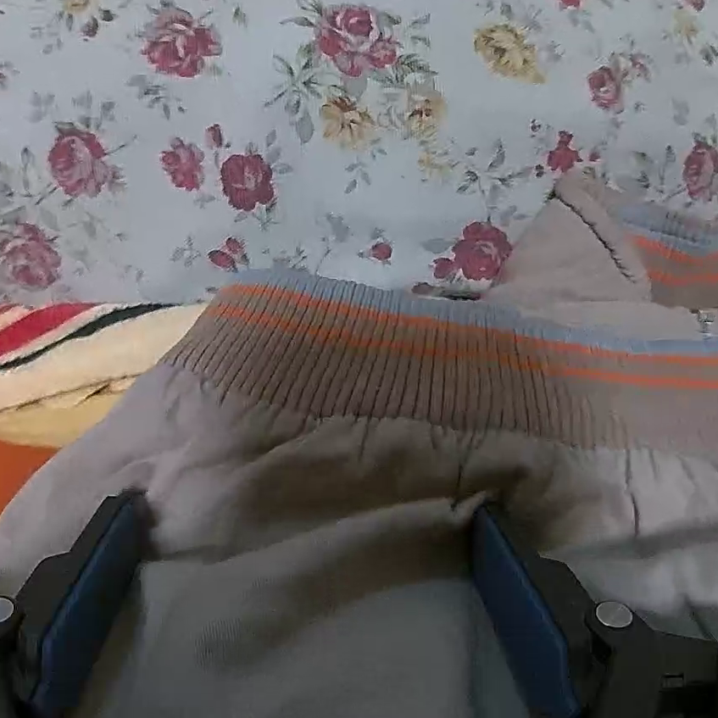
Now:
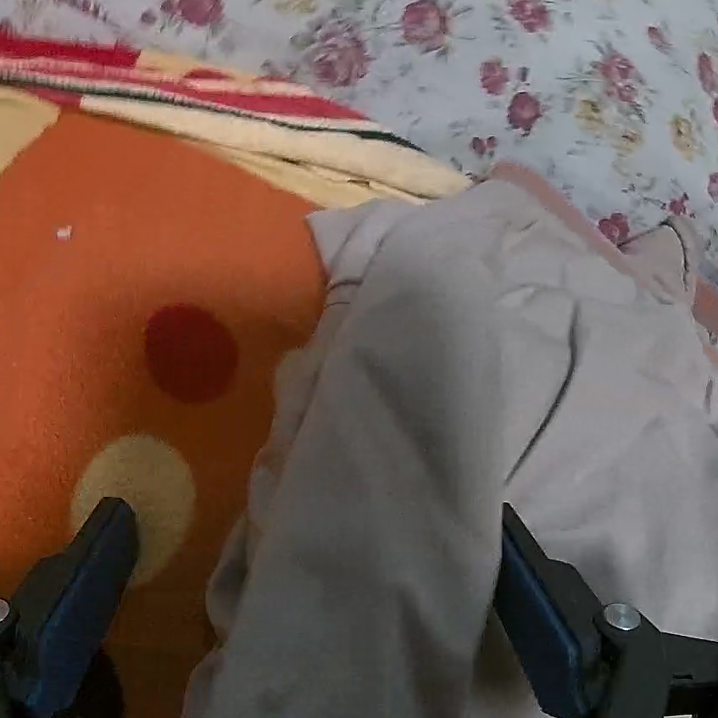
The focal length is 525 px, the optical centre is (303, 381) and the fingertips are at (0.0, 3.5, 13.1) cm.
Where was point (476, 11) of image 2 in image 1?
[120, 101]
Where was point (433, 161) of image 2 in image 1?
[179, 312]
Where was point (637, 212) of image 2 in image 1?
[502, 205]
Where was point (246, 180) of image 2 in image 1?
out of view
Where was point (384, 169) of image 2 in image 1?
[119, 360]
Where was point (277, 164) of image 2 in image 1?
[16, 414]
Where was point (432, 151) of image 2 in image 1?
[176, 298]
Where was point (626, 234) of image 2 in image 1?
[504, 243]
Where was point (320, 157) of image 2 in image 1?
[50, 385]
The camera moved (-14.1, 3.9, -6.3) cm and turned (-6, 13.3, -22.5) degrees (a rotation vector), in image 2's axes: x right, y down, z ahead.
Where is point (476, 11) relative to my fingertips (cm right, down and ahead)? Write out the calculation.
Match in image 1: (120, 101)
Lens distortion: too large to triangulate
Depth by eye ~ 20.3 cm
Right of the camera ~ 8.7 cm
Down from the camera ~ -18.5 cm
Offset = (right, down, depth) - fingertips = (8.7, -18.5, 20.3) - (0.0, 3.5, 13.1) = (8.7, -22.0, 7.2) cm
Is that point where the fingertips would close? no
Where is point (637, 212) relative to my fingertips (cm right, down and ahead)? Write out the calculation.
Match in image 1: (502, 205)
Lens distortion: too large to triangulate
Depth by eye ~ 24.8 cm
Right of the camera ~ 19.4 cm
Down from the camera ~ -9.8 cm
Offset = (right, down, depth) - fingertips = (19.4, -9.8, 24.8) - (0.0, 3.5, 13.1) = (19.4, -13.3, 11.7) cm
Is that point where the fingertips would close? no
